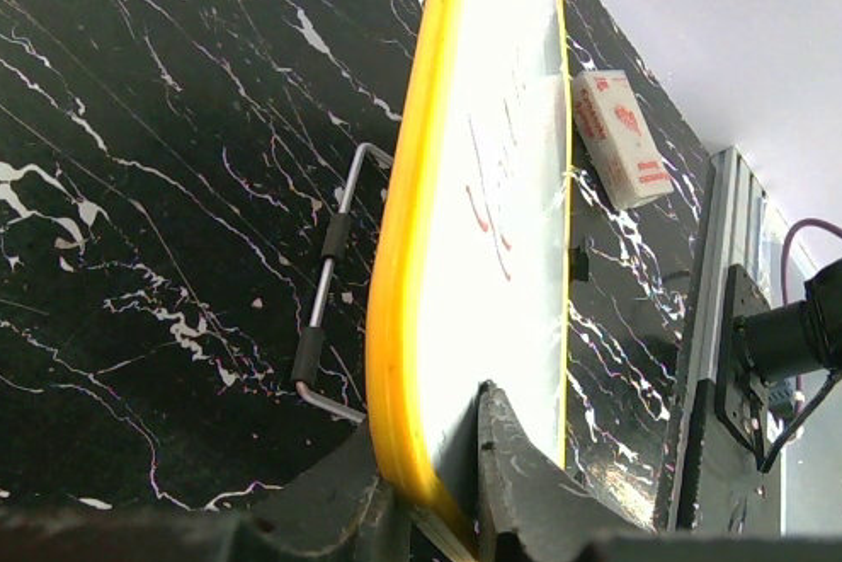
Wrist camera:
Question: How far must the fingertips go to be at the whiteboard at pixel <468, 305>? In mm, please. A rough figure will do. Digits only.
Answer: 29

